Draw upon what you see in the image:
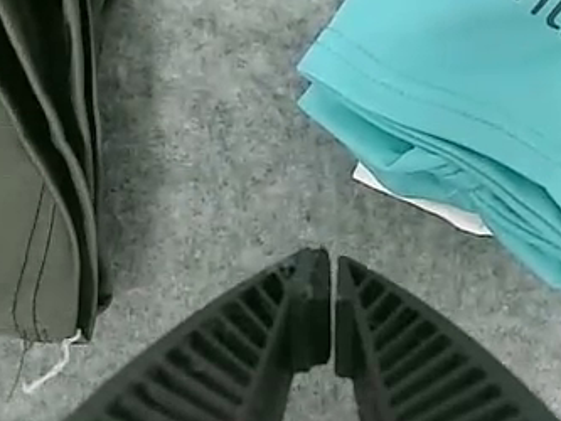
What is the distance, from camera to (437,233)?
29.0 cm

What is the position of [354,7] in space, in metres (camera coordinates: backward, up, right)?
(-0.246, 0.067, 0.024)

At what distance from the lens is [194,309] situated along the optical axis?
28.7 cm

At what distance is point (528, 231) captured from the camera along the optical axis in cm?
23.9

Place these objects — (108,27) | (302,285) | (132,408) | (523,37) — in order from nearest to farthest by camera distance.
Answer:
(132,408), (302,285), (523,37), (108,27)

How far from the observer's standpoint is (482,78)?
0.784 ft

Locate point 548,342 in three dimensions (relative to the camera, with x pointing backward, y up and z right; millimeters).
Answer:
(-293, -52, 105)

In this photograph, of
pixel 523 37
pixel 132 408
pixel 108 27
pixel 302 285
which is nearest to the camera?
pixel 132 408

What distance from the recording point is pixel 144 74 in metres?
0.284

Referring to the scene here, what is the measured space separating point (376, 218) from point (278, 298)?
0.166 metres

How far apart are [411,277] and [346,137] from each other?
2.73 inches

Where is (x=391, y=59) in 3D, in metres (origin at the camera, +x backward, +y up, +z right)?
(-0.243, 0.049, 0.036)

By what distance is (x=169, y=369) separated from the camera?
10.4 cm

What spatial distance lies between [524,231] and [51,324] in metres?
0.158

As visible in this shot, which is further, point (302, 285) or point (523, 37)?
point (523, 37)

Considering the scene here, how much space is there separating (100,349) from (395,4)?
0.523 feet

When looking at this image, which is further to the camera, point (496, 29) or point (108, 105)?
point (108, 105)

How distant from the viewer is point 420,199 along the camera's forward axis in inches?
10.28

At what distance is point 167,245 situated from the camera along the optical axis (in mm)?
286

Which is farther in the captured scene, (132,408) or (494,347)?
(494,347)

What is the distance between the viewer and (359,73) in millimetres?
244

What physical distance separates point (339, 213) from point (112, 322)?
0.294 feet

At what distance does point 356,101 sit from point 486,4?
0.055m
